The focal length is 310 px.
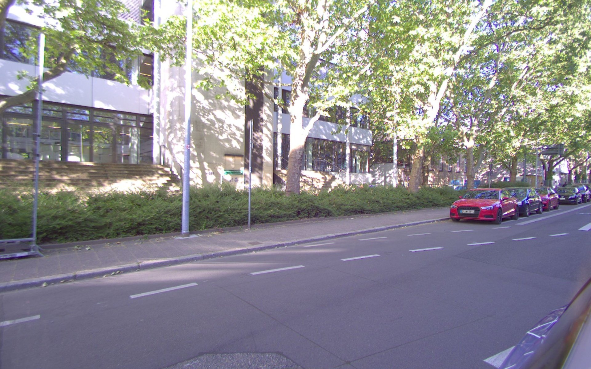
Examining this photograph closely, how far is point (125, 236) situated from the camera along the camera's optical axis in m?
7.30

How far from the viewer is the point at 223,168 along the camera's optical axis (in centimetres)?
1764

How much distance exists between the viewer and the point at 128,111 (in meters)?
19.0

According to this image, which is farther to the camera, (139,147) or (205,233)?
(139,147)

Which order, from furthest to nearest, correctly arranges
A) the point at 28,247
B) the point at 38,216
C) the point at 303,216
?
the point at 303,216
the point at 38,216
the point at 28,247

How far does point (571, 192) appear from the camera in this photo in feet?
81.4

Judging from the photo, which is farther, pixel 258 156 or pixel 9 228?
pixel 258 156

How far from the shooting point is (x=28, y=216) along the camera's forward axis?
6.35 meters

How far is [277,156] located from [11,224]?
1597 centimetres

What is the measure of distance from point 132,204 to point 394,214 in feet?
34.9

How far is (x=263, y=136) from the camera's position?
19450mm

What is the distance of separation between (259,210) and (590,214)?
1704 centimetres

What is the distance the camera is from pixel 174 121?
16.5 metres

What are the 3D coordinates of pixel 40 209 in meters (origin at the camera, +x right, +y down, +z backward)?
(-5.51, 0.60, -6.70)

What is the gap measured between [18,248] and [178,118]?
1185cm

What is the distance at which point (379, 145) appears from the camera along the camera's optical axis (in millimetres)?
44750

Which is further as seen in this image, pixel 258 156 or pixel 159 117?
pixel 258 156

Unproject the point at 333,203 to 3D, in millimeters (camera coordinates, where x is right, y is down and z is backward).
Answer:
(1771, 895, -12917)

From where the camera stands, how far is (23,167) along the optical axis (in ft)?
40.1

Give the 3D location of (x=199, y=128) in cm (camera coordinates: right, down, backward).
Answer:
(-504, -278, -1676)

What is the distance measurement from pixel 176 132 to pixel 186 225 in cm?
996

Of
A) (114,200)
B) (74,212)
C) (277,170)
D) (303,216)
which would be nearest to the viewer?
(74,212)

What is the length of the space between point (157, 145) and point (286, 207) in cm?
931
